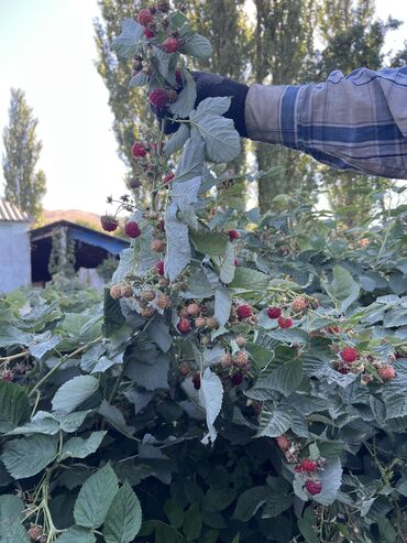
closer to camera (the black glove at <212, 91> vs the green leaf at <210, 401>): the green leaf
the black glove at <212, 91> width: 0.1 metres
